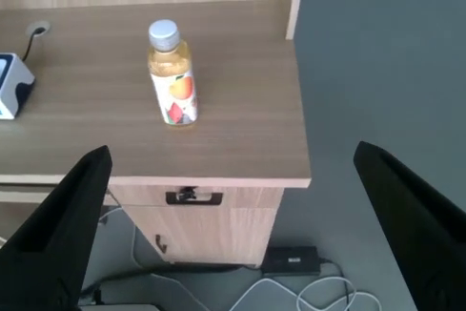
Query: Tell me the width of the bottle located at (171, 68) in the real world. Roughly is fine.
Result: approx. 60 mm
